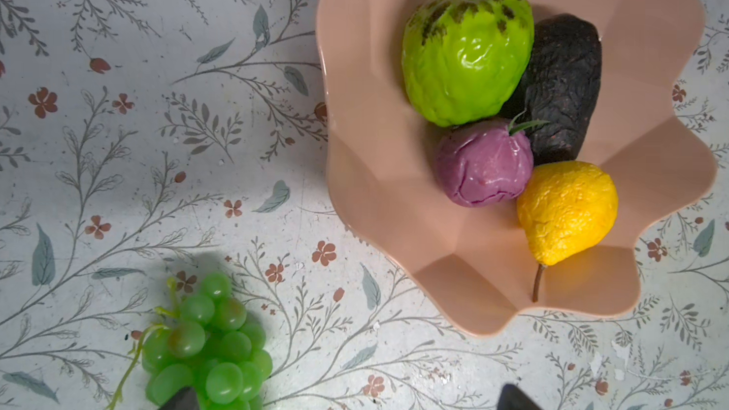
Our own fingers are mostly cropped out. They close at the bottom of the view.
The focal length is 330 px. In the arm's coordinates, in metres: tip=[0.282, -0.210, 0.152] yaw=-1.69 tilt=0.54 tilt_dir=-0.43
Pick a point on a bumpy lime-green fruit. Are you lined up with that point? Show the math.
Bumpy lime-green fruit: at (469, 31)
Going straight down, the gripper lands at: (309, 301)
Offset right in the picture: about 0.074 m
Offset up in the picture: about 0.140 m
Picture right, in the arm's axes = (cos(yaw), sin(yaw)) = (cos(-1.69), sin(-1.69)) = (-0.119, -0.993)
Picture up, in the arm's axes = (-sin(yaw), cos(yaw)) = (0.993, -0.119)
Move = offset right * picture right + offset up * picture up = 0.074 * (-0.119, -0.993) + 0.140 * (0.993, -0.119) = (0.130, -0.090) m
Target = tip + move = (0.282, -0.210) + (0.130, -0.090) = (0.412, -0.300) m
Distance to move = sqrt(0.130^2 + (-0.090)^2) = 0.158 m
Lined up (within 0.02 m)? 0.158 >= 0.02, so no
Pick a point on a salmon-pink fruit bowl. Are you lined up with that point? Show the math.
Salmon-pink fruit bowl: at (459, 248)
Going straight down, the gripper lands at: (309, 301)
Offset right in the picture: about 0.098 m
Offset up in the picture: about 0.034 m
Picture right, in the arm's axes = (cos(yaw), sin(yaw)) = (cos(-1.69), sin(-1.69)) = (-0.119, -0.993)
Picture up, in the arm's axes = (-sin(yaw), cos(yaw)) = (0.993, -0.119)
Move = offset right * picture right + offset up * picture up = 0.098 * (-0.119, -0.993) + 0.034 * (0.993, -0.119) = (0.022, -0.101) m
Target = tip + move = (0.282, -0.210) + (0.022, -0.101) = (0.304, -0.311) m
Distance to move = sqrt(0.022^2 + (-0.101)^2) = 0.103 m
Lined up (within 0.02 m)? 0.103 >= 0.02, so no
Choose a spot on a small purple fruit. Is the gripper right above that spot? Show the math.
Small purple fruit: at (485, 158)
Going straight down, the gripper lands at: (309, 301)
Offset right in the picture: about 0.098 m
Offset up in the picture: about 0.084 m
Picture right, in the arm's axes = (cos(yaw), sin(yaw)) = (cos(-1.69), sin(-1.69)) = (-0.119, -0.993)
Picture up, in the arm's axes = (-sin(yaw), cos(yaw)) = (0.993, -0.119)
Move = offset right * picture right + offset up * picture up = 0.098 * (-0.119, -0.993) + 0.084 * (0.993, -0.119) = (0.072, -0.107) m
Target = tip + move = (0.282, -0.210) + (0.072, -0.107) = (0.354, -0.317) m
Distance to move = sqrt(0.072^2 + (-0.107)^2) = 0.129 m
Lined up (within 0.02 m)? 0.129 >= 0.02, so no
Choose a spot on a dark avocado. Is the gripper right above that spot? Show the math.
Dark avocado: at (557, 90)
Going straight down, the gripper lands at: (309, 301)
Offset right in the picture: about 0.144 m
Offset up in the picture: about 0.124 m
Picture right, in the arm's axes = (cos(yaw), sin(yaw)) = (cos(-1.69), sin(-1.69)) = (-0.119, -0.993)
Picture up, in the arm's axes = (-sin(yaw), cos(yaw)) = (0.993, -0.119)
Move = offset right * picture right + offset up * picture up = 0.144 * (-0.119, -0.993) + 0.124 * (0.993, -0.119) = (0.106, -0.158) m
Target = tip + move = (0.282, -0.210) + (0.106, -0.158) = (0.388, -0.368) m
Distance to move = sqrt(0.106^2 + (-0.158)^2) = 0.190 m
Lined up (within 0.02 m)? 0.190 >= 0.02, so no
